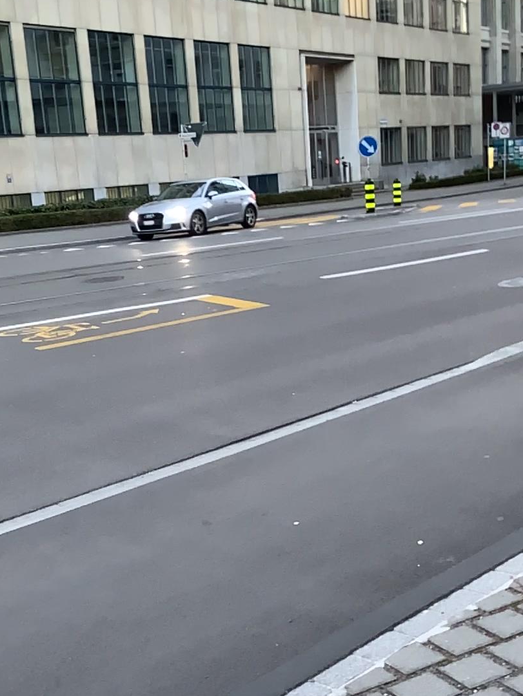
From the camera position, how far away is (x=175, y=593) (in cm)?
404

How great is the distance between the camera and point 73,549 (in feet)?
15.4

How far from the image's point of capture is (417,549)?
422 cm

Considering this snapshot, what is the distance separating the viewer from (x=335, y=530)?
14.8ft

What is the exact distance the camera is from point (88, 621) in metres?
3.86

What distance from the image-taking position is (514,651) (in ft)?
10.7
